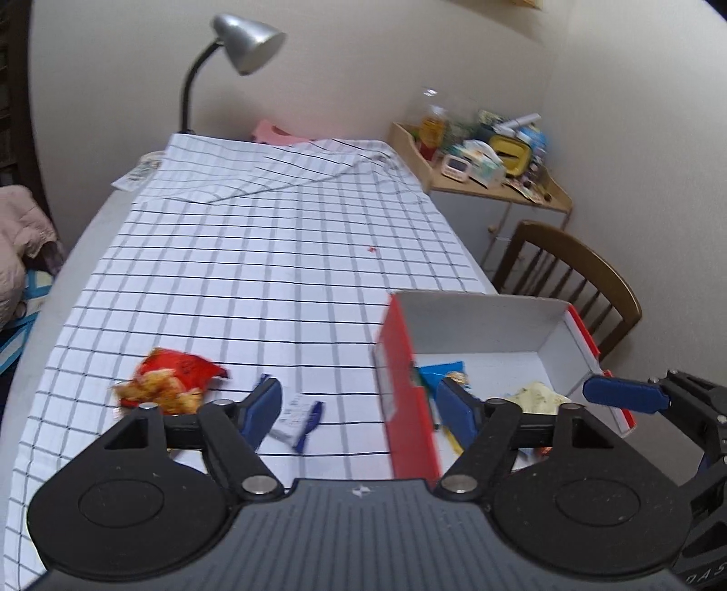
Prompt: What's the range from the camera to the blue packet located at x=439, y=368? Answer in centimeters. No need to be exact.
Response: 40

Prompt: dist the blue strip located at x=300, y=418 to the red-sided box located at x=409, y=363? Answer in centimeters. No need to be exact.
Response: 13

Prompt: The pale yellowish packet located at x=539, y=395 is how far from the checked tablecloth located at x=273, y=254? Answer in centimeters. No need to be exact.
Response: 45

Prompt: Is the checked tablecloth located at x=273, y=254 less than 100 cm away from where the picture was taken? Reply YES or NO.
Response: YES

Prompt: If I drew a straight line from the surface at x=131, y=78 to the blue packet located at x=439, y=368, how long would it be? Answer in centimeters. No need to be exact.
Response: 110

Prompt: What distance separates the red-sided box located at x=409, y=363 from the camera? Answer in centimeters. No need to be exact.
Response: 31

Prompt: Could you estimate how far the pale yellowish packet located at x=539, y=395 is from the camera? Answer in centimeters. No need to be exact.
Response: 35

